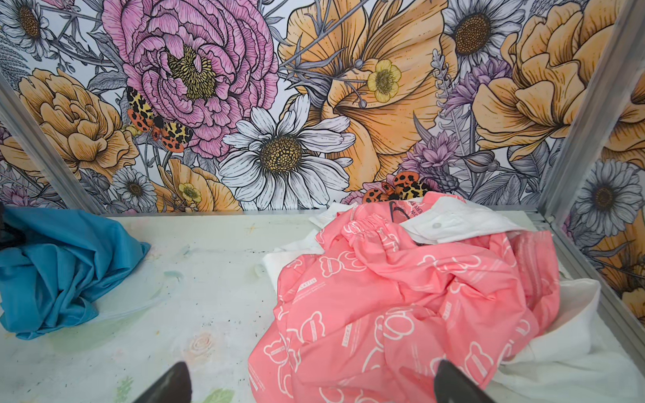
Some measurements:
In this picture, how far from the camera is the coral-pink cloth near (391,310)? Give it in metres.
0.255
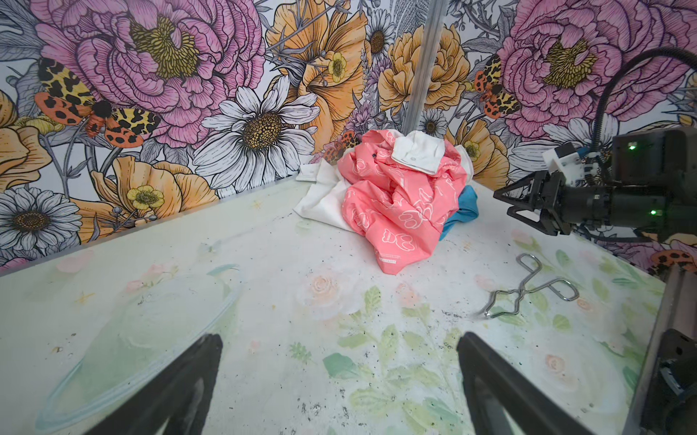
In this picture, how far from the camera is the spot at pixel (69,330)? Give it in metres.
0.360
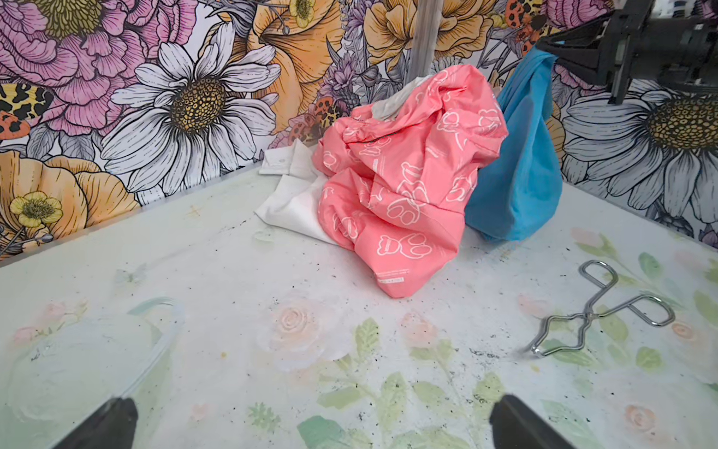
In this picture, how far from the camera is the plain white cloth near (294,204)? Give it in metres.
0.539
